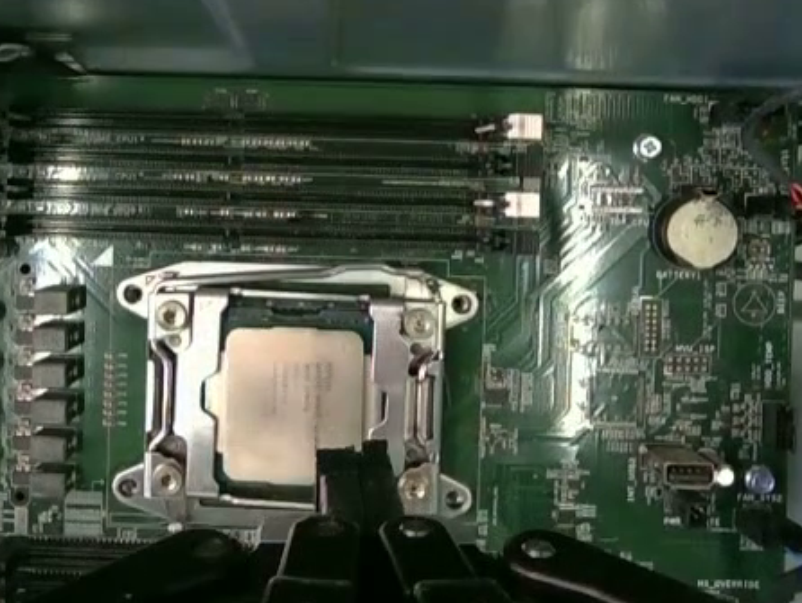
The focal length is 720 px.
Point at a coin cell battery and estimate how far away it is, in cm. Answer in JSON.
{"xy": [695, 231], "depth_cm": 19.8}
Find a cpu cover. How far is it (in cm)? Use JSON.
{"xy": [295, 292], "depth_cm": 20.2}
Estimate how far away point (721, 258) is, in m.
0.20
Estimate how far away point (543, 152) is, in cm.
20.4
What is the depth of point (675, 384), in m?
0.20
